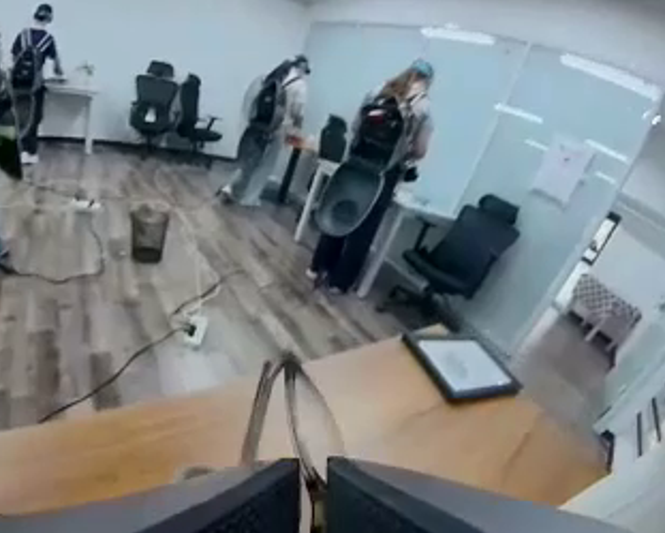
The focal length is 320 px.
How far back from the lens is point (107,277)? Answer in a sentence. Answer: Measured from the camera, point (107,277) is 156.3 cm away.
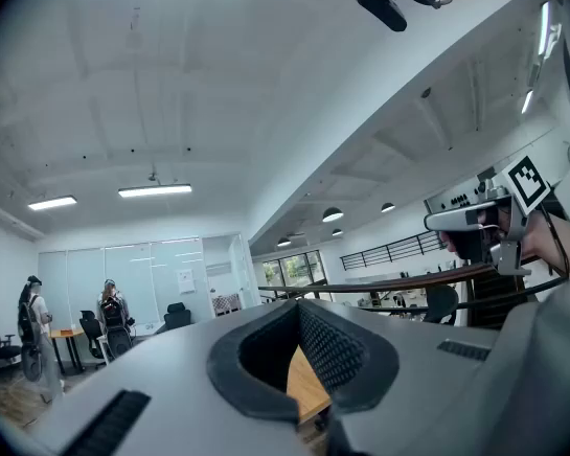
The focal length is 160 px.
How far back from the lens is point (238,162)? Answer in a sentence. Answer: Measured from the camera, point (238,162) is 310.6 cm away.
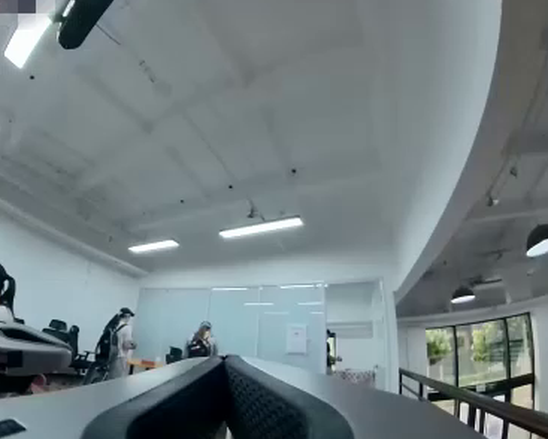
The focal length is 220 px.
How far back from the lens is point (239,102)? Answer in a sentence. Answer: Measured from the camera, point (239,102) is 246.2 cm away.
